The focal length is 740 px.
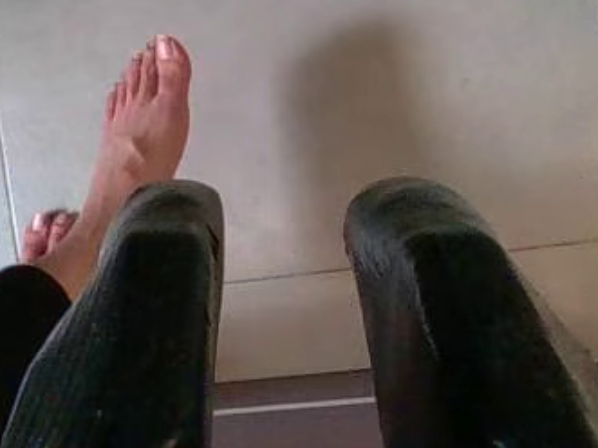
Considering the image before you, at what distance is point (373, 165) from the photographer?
65.6 cm

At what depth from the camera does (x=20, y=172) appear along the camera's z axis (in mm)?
698

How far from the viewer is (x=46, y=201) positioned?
2.293 ft

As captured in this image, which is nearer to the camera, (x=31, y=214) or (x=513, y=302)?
(x=513, y=302)

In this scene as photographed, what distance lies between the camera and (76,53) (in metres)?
0.674

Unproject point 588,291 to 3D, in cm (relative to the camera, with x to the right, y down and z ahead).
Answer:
(24.7, 5.7, 65.5)

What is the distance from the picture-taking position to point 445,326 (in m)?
0.065

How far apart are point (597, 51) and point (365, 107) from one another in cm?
19.8

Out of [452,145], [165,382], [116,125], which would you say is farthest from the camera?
[452,145]

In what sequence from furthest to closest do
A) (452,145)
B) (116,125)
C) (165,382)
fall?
1. (452,145)
2. (116,125)
3. (165,382)

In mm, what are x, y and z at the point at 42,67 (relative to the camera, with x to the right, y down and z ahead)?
(-249, -151, 681)

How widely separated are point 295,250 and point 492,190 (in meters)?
0.181

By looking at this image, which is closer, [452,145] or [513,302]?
[513,302]

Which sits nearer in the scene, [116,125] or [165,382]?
[165,382]

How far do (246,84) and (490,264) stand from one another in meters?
0.606

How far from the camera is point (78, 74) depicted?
2.221 feet

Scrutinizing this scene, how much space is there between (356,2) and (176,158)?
0.723 feet

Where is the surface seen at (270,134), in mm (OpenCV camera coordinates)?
(-27, -82, 662)

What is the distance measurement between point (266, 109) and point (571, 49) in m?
0.266

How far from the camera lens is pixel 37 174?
696 millimetres

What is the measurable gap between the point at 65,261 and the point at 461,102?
14.11 inches

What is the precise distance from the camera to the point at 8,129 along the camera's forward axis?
69.3 cm

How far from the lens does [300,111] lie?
0.656 metres
